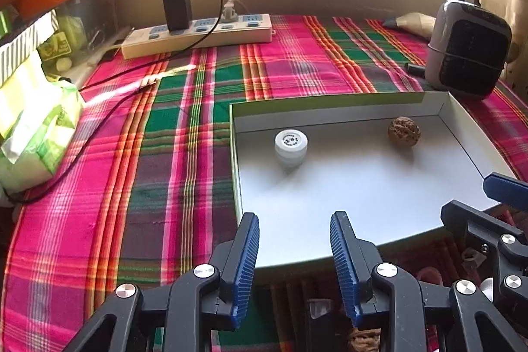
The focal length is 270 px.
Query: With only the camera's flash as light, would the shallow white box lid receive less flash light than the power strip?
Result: no
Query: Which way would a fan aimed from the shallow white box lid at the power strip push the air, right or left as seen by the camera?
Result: left
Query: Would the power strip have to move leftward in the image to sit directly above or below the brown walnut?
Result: no
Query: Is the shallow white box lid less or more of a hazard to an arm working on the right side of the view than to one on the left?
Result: more
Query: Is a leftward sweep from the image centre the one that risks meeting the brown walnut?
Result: no
